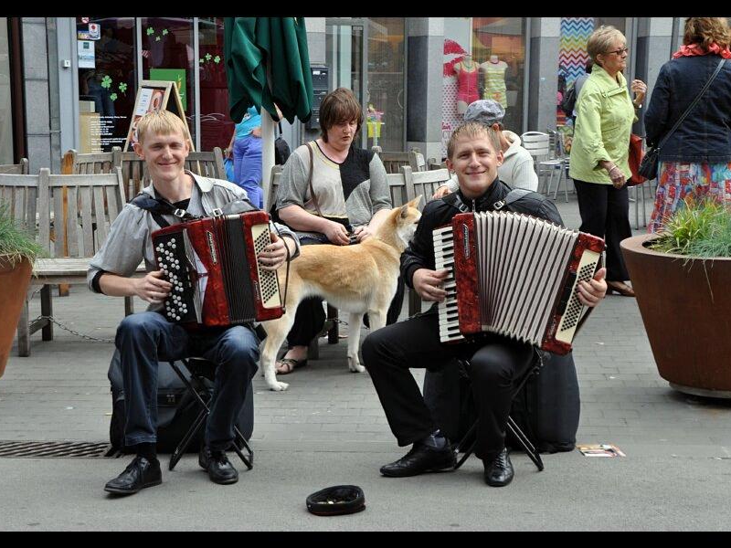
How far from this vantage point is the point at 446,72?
655 inches

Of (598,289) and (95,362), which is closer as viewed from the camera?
(598,289)

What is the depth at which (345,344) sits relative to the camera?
7741 mm

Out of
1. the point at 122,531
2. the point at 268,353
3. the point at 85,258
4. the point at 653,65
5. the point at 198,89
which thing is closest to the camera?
the point at 122,531

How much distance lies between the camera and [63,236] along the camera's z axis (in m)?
7.59

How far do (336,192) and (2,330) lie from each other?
85.9 inches

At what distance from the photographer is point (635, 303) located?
9.02 meters

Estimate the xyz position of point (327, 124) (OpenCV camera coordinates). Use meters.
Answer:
(-0.24, -0.94, 6.67)

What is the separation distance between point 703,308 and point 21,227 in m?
3.86

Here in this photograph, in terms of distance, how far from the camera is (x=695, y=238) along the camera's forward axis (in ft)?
18.8

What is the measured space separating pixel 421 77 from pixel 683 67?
8371mm

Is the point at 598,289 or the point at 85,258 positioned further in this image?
the point at 85,258

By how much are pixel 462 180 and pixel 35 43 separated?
9.57 metres

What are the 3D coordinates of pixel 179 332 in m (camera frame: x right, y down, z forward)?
(-0.83, 0.26, 4.72)

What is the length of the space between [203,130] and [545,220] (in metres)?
10.8

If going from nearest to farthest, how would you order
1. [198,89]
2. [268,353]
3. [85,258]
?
[268,353] → [85,258] → [198,89]

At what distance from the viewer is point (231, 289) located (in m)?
4.61

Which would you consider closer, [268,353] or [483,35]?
[268,353]

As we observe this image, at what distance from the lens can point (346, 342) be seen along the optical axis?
7843mm

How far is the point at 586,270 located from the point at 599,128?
4.23 metres

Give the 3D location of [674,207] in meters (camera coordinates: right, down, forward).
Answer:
(2.36, -0.50, 8.13)

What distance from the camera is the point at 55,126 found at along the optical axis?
43.6ft

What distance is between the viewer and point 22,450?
5.26 meters
